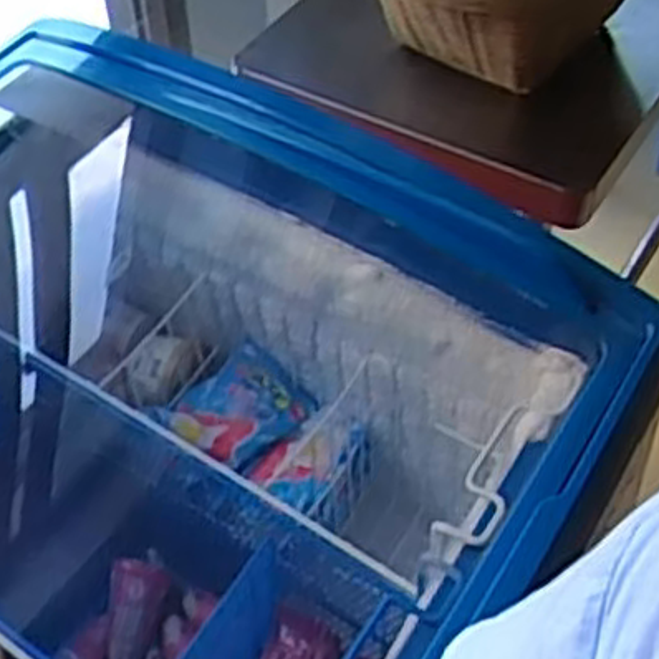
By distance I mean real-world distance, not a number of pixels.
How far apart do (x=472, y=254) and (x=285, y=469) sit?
0.992 ft

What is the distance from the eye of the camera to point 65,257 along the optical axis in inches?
48.38

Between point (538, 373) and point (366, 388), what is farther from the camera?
point (366, 388)

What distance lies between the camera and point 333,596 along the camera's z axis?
0.941 metres

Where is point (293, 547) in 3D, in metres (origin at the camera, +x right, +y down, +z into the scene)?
(-0.031, 0.185, 0.958)

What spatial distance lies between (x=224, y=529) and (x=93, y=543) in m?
0.156

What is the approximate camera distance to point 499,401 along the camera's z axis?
3.013 ft

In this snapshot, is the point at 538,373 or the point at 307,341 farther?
the point at 307,341

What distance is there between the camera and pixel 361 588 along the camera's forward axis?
3.008 ft

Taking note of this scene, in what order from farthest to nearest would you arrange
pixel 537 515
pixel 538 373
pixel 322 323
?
pixel 322 323 > pixel 538 373 > pixel 537 515

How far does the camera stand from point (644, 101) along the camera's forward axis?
3.859 feet

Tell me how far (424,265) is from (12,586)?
510 mm

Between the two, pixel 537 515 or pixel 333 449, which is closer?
pixel 537 515

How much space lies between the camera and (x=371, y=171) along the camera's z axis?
0.887 meters

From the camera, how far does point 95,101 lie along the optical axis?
37.36 inches

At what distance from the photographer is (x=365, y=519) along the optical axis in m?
1.145

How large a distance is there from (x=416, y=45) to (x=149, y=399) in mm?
433

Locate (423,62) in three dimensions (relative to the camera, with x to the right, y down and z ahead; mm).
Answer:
(93, -264, 1080)

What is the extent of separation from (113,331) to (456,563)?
0.513m

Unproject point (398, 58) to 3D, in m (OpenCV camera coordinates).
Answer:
(0.069, -0.270, 1.088)

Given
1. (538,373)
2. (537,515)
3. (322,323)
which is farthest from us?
(322,323)

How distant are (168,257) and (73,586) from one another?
0.326m

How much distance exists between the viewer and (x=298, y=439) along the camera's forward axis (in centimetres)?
107.3
